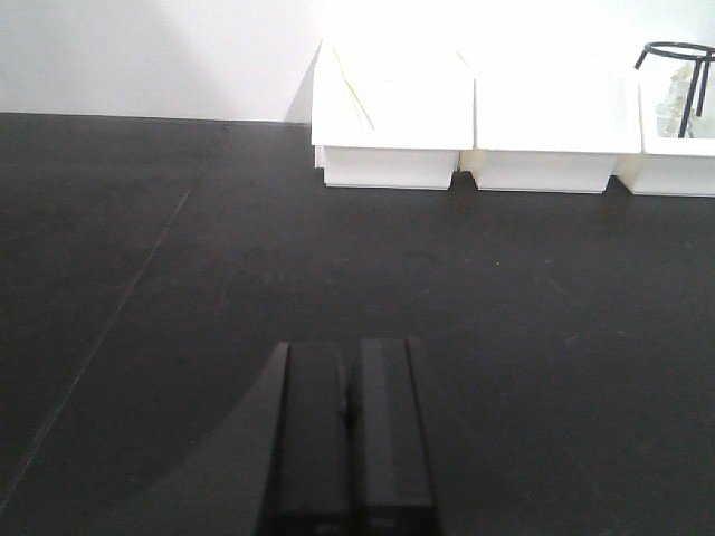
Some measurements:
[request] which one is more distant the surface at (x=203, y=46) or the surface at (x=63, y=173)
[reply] The surface at (x=203, y=46).
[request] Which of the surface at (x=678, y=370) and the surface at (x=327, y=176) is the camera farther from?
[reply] The surface at (x=327, y=176).
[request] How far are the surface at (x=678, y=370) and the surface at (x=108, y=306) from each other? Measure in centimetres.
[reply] 38.2 centimetres.
